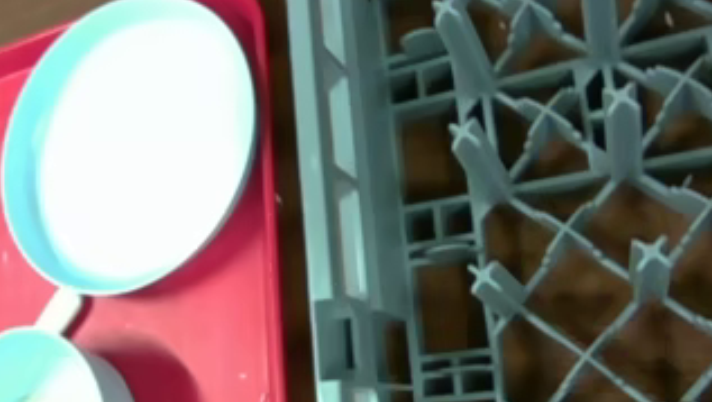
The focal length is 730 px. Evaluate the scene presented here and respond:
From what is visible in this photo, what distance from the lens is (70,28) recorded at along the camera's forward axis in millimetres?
453

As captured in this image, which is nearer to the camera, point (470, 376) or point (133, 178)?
point (470, 376)

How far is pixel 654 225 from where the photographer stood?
324mm

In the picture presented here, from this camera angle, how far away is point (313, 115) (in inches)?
11.23

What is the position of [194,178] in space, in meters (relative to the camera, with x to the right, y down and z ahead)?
(-0.094, -0.013, 0.413)

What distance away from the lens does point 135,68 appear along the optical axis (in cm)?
45.1

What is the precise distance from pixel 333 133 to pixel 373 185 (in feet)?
0.149

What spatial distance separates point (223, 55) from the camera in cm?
42.0

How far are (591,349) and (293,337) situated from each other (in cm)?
14.3

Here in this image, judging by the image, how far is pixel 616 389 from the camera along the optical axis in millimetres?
313

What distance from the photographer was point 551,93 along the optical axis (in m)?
0.351

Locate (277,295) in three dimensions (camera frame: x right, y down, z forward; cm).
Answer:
(-4.1, 4.9, 37.3)

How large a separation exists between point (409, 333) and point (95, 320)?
199 mm

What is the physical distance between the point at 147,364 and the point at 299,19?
216mm

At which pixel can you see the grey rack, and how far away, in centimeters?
(630, 192), 33.0 centimeters

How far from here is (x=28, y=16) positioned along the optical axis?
1.675 ft

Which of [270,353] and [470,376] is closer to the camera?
[470,376]

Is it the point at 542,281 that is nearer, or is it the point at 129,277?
the point at 542,281
